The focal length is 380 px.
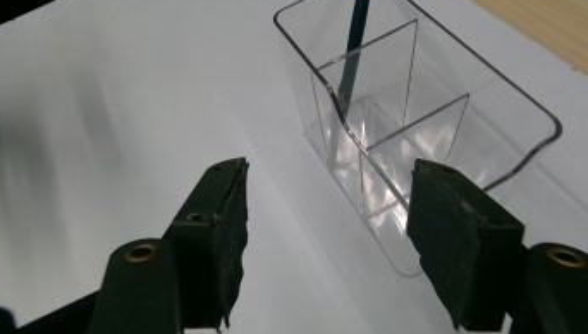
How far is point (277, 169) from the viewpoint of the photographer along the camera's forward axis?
26.4 centimetres

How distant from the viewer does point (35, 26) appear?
0.403 metres

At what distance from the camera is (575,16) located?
12.51 inches

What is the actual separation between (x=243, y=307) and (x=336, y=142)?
11.1 centimetres

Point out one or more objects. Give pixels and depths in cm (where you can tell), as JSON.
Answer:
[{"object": "organizer", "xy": [444, 124], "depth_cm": 18.1}, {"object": "pencil", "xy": [355, 37]}]

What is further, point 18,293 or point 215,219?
point 18,293

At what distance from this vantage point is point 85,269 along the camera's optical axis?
251 mm

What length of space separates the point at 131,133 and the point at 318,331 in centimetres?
21.3

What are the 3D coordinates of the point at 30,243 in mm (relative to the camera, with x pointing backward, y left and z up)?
(-269, 191, -56)

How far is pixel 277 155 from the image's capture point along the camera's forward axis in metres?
0.270

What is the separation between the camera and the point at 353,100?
0.693 ft

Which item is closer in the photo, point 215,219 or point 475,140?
point 215,219

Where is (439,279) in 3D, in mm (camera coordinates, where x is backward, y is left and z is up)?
(-85, -33, -25)

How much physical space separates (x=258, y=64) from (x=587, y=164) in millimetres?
245

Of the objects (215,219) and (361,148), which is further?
(361,148)

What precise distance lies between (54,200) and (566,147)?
0.362 m

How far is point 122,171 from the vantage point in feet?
0.943

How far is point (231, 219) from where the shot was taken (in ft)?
0.267
